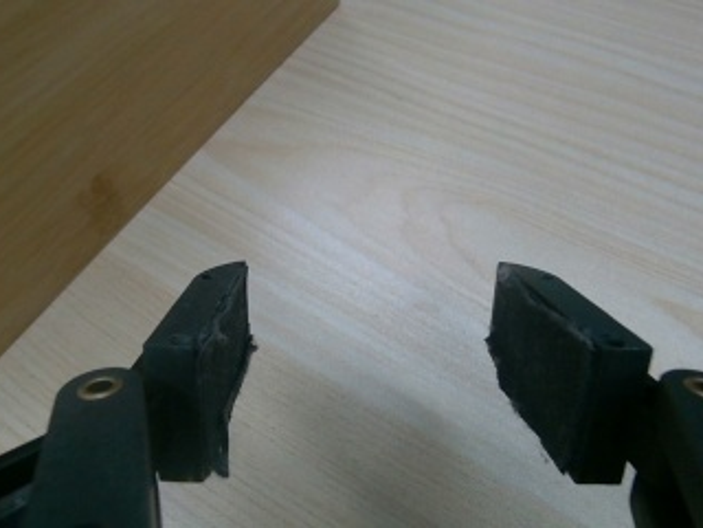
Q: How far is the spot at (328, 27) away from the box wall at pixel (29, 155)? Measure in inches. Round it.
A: Best guess: 6 in.
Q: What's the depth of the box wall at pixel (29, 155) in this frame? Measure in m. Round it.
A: 0.11 m.
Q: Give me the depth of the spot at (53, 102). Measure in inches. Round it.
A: 4 in.
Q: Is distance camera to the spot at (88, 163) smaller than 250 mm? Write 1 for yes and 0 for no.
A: 1
